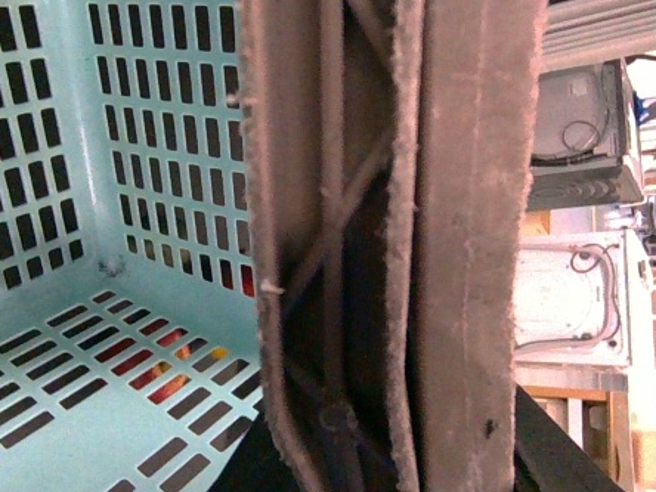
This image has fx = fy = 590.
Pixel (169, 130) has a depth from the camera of 32.2 centimetres.
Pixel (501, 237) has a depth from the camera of 7.1 centimetres.
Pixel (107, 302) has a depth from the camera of 36.8 centimetres.
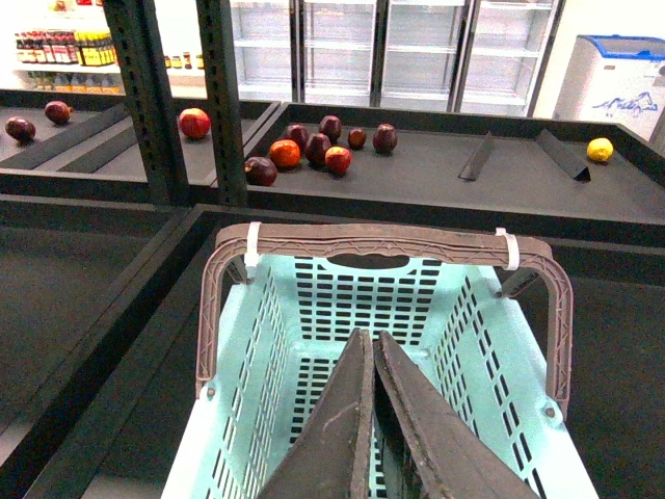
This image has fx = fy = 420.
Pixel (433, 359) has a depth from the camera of 58.8 centimetres.
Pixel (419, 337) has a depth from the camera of 58.9 centimetres.
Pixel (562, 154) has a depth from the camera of 128.2 centimetres.
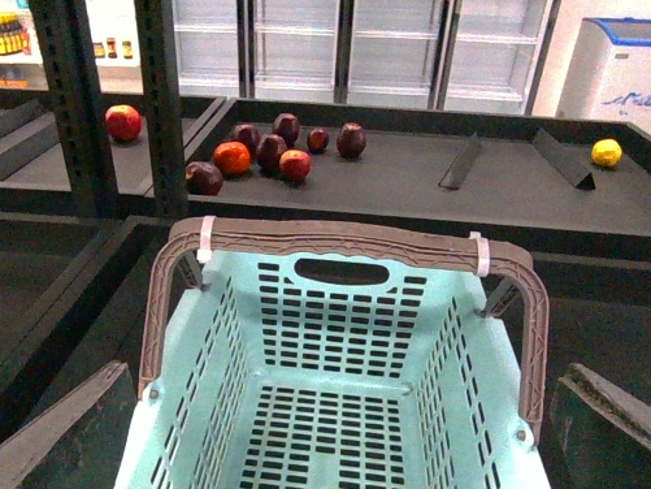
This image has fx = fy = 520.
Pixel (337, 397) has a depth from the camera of 62.9 centimetres.
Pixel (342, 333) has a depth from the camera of 62.2 centimetres.
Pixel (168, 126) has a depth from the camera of 82.1 centimetres.
